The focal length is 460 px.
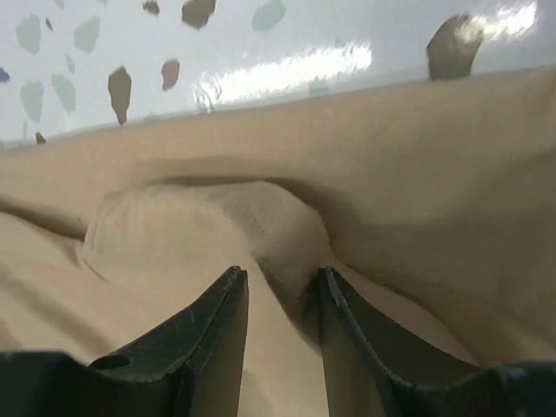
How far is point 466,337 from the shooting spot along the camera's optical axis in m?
0.143

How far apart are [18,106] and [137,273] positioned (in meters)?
0.122

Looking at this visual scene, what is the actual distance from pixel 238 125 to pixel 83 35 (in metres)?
0.091

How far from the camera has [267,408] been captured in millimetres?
217

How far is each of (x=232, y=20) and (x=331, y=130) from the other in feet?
0.181

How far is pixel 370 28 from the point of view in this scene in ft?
0.454

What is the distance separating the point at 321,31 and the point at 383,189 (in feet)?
0.177

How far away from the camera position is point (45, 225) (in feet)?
0.847

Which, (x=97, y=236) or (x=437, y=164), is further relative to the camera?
(x=97, y=236)

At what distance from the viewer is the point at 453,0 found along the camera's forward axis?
0.408 ft

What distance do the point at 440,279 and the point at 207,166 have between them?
0.313 ft

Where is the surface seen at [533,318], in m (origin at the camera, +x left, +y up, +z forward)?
(-0.073, -0.031, 0.129)

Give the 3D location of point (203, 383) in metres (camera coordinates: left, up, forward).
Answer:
(0.012, -0.027, 0.071)

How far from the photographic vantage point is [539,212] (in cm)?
11.7

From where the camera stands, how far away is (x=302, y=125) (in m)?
0.152

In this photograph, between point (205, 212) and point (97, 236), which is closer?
point (205, 212)

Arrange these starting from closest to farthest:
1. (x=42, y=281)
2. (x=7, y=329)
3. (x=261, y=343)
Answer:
1. (x=261, y=343)
2. (x=42, y=281)
3. (x=7, y=329)

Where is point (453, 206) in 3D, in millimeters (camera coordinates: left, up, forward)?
(-50, 0, 131)

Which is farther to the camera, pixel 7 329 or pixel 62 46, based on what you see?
pixel 7 329

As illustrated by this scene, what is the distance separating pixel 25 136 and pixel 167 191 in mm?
128

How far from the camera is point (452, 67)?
0.130m

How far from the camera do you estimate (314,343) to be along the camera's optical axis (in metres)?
0.161

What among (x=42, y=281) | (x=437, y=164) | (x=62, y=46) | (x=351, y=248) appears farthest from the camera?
(x=42, y=281)
